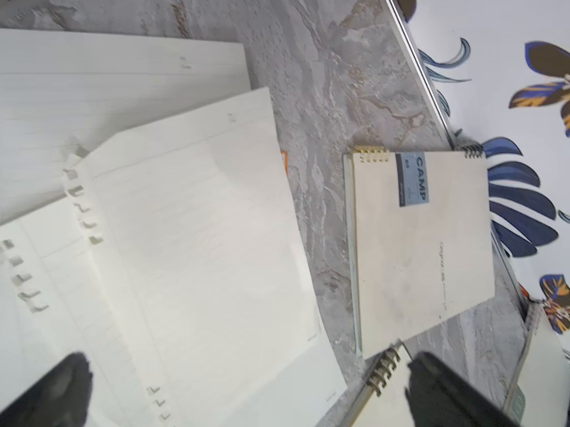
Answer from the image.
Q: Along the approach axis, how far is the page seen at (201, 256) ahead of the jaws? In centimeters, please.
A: Measured along the approach axis, the fingertips are short of the page seen at (201, 256) by 13.0 cm.
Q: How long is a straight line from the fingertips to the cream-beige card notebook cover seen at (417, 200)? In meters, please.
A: The distance from the fingertips to the cream-beige card notebook cover seen at (417, 200) is 0.341 m.
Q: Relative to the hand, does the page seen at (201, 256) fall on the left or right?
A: Relative to my fingers, the page seen at (201, 256) is on my left.
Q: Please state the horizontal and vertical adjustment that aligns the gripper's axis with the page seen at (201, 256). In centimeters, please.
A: Aligning the claw with the page seen at (201, 256) in the end effector's frame takes 3.7 cm left and 6.4 cm down.
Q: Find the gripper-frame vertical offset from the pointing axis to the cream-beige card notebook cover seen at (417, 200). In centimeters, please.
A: In the gripper's frame, the vertical correction needed to align with the cream-beige card notebook cover seen at (417, 200) is 9.9 cm down.
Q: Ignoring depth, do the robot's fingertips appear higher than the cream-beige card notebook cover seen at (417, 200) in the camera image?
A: No.
